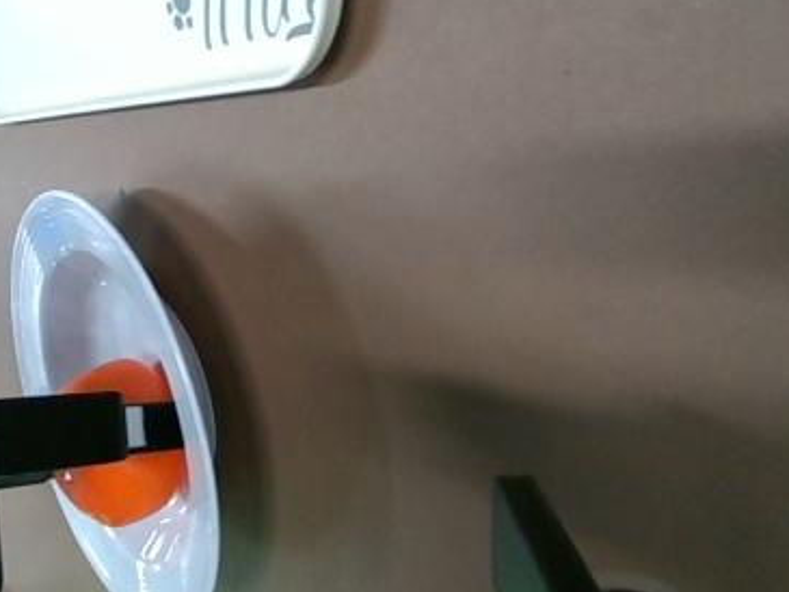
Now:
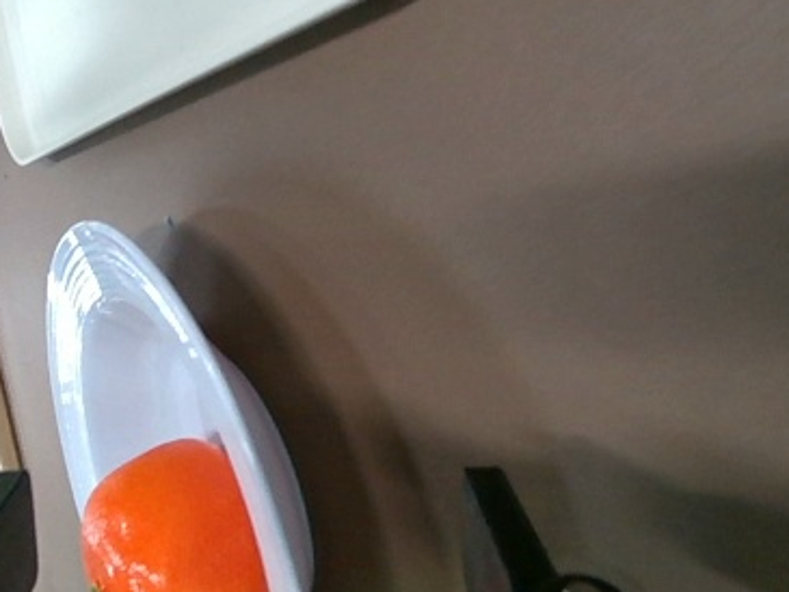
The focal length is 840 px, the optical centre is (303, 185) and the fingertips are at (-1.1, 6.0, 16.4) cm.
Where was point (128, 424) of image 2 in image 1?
[73, 347]
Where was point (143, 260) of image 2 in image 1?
[108, 226]
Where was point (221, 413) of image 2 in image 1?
[162, 343]
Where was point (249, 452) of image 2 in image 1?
[181, 370]
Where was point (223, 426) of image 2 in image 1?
[163, 352]
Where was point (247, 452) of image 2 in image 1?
[180, 370]
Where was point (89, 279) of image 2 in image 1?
[56, 235]
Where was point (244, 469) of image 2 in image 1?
[176, 381]
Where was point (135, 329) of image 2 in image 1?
[87, 274]
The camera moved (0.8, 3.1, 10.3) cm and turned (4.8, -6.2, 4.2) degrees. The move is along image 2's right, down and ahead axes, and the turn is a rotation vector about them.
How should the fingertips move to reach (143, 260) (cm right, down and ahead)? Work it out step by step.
In image 1: (108, 226)
Lens distortion: small
Corrected for the turn = (108, 226) rotated by (-4.8, 6.2, -4.2) degrees = (207, 306)
Disparity in x = 207 − 143 = 64 px
Pixels from centre = 207 − 303 = -96 px
Depth = (focal length × move right − pixels from centre × move ahead) ÷ disparity = (840 × 0.8 − (-96) × 10.3) ÷ 64 = (672 − (-988.8)) ÷ 64 = 1660.8 ÷ 64 = 25.9 cm
Right of the camera = (x − centre x) × depth ÷ focal length = (143 − 303) × 25.9 ÷ 840 = -4.9 cm
Down from the camera = (y − centre y) × depth ÷ focal length = (260 − 185) × 25.9 ÷ 840 = 2.3 cm
From the fingertips = (right, down, depth) − fingertips = (-4.9, 2.3, 25.9) − (-1.1, 6.0, 16.4) = (-3.8, -3.7, 9.5) cm
Would closing now pinch that exact spot? no
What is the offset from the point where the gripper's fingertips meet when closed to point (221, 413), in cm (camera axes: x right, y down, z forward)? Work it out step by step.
In image 1: (162, 343)
Lens distortion: small
Corrected for the turn = (162, 343) rotated by (-4.8, 6.2, -4.2) degrees = (267, 422)
Disparity in x = 267 − 221 = 46 px
Pixels from centre = 267 − 303 = -36 px
Depth = (focal length × move right − pixels from centre × move ahead) ÷ disparity = (840 × 0.8 − (-36) × 10.3) ÷ 46 = (672 − (-370.8)) ÷ 46 = 1042.8 ÷ 46 = 22.7 cm
Right of the camera = (x − centre x) × depth ÷ focal length = (221 − 303) × 22.7 ÷ 840 = -2.2 cm
Down from the camera = (y − centre y) × depth ÷ focal length = (413 − 185) × 22.7 ÷ 840 = 6.2 cm
From the fingertips = (right, down, depth) − fingertips = (-2.2, 6.2, 22.7) − (-1.1, 6.0, 16.4) = (-1.1, 0.2, 6.3) cm
Would closing now pinch that exact spot? no
